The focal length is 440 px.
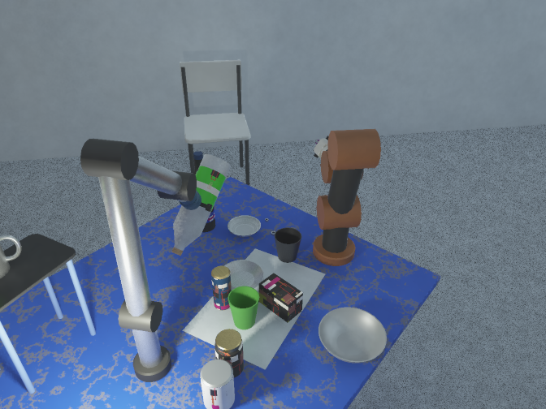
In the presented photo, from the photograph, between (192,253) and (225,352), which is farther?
(192,253)

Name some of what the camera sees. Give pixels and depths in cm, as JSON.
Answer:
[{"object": "box", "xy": [280, 297], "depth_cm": 123.1}, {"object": "bowl", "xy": [244, 226], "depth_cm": 161.9}, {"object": "jar", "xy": [230, 349], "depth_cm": 104.3}]

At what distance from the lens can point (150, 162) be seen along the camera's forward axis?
913mm

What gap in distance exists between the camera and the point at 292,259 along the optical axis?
4.784 feet

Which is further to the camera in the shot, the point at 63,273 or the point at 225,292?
the point at 63,273

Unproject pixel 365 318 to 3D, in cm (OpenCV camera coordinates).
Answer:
(26.0, 32.1, 123.0)

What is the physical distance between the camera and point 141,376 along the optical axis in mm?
1084

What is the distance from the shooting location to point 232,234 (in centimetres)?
158.2

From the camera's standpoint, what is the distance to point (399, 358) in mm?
2073

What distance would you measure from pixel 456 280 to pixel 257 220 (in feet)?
4.84

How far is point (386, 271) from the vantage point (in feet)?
4.70

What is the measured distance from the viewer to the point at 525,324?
2.25 meters

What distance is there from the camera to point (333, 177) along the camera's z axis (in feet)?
4.19

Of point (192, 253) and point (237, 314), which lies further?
point (192, 253)

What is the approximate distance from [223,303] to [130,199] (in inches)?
20.98

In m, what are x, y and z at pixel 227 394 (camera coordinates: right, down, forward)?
(-0.104, 0.433, 1.001)

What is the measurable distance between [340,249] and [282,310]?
0.32 metres

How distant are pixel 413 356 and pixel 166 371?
4.557 ft
